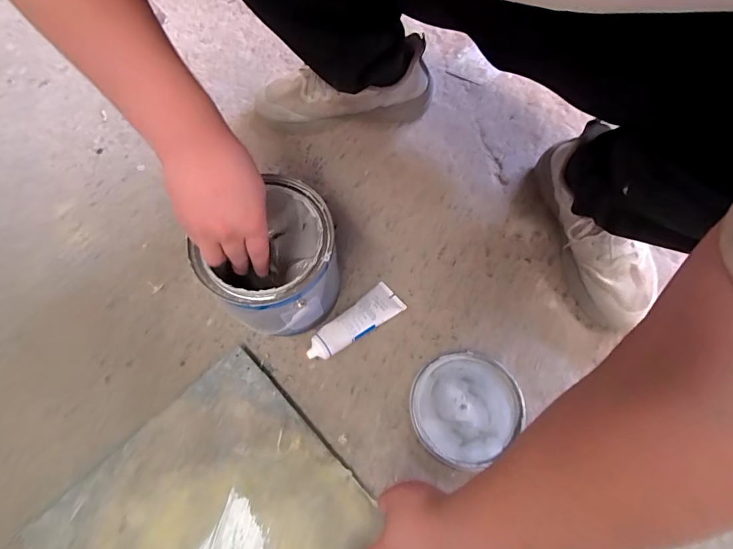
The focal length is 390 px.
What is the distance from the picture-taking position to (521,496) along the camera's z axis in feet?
0.768

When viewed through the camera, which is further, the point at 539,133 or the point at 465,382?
the point at 539,133

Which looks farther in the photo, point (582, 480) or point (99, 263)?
point (99, 263)

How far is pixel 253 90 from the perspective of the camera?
68.9 centimetres

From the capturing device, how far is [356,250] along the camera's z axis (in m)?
0.595

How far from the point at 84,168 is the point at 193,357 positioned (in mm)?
375

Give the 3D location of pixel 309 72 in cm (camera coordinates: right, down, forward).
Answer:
(-8.8, -31.5, 61.1)

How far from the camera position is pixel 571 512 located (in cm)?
20.0

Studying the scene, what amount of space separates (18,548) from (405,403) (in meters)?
0.480

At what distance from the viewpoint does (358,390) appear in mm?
524

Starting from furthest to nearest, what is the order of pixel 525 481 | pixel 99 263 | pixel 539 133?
pixel 539 133, pixel 99 263, pixel 525 481

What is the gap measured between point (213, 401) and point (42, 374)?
0.786 ft

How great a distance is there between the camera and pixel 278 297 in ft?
1.338

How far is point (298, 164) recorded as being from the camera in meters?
0.642

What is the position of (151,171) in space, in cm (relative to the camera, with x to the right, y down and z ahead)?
(-34.7, -16.6, 63.0)

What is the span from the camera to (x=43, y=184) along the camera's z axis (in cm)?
61.7

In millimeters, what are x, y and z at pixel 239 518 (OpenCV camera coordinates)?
(-148, 286, 457)

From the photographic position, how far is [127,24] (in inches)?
11.05

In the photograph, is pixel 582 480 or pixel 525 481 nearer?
pixel 582 480

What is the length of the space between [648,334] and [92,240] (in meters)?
0.685

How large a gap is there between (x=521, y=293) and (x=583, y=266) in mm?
87

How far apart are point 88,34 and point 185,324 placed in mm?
366

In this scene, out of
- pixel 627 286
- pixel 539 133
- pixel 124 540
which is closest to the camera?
pixel 124 540
